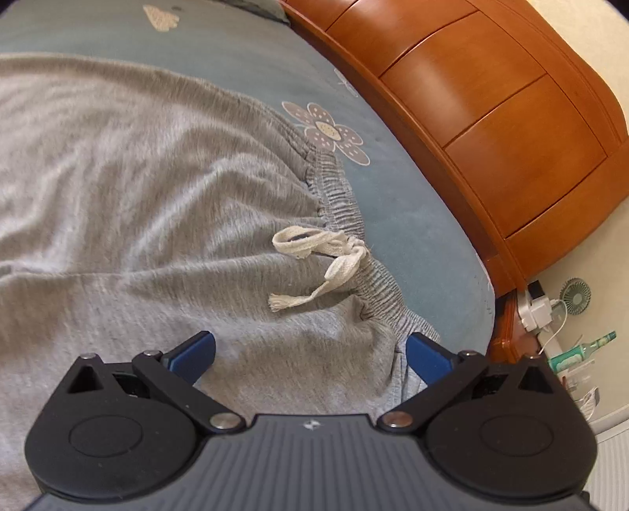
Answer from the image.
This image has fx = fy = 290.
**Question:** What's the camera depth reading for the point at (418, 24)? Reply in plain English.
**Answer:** 532 mm from the camera.

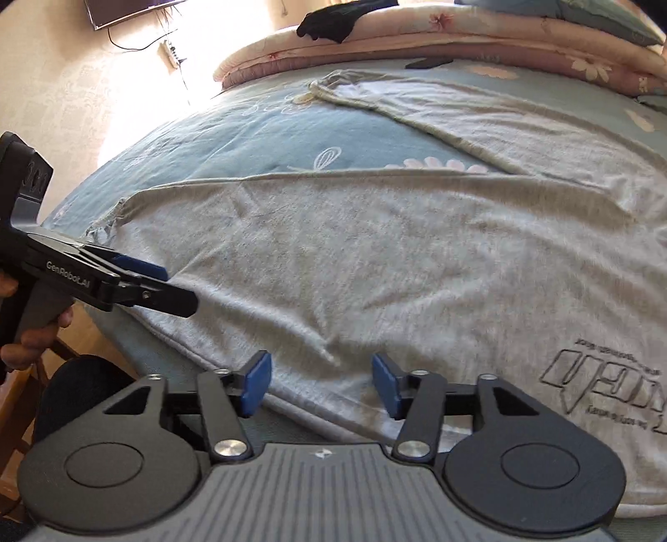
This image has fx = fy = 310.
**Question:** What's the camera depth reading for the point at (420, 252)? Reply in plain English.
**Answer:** 215 mm from the camera.

